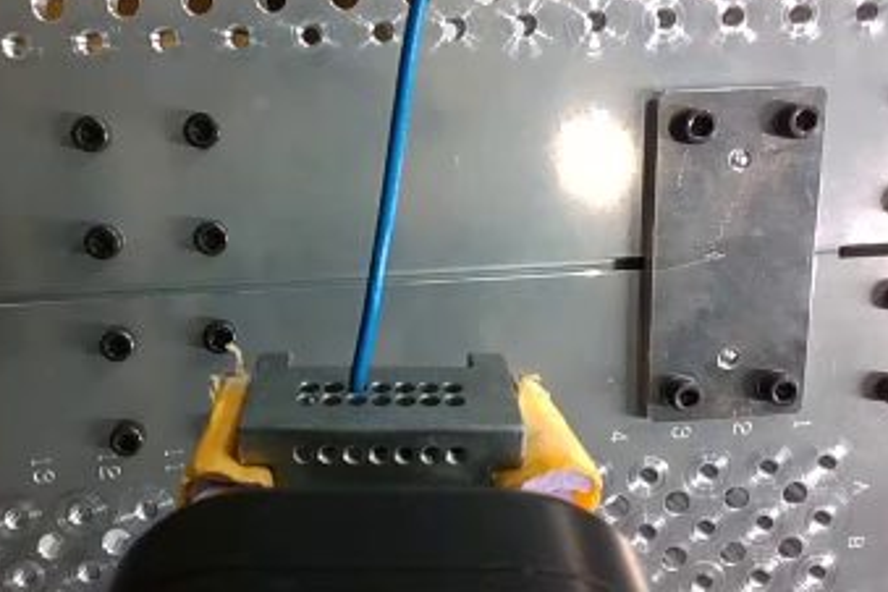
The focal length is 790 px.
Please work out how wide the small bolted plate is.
51 millimeters
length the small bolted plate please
99 millimeters
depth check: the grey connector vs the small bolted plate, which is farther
The small bolted plate
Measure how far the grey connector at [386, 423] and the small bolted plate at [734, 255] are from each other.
166 millimeters
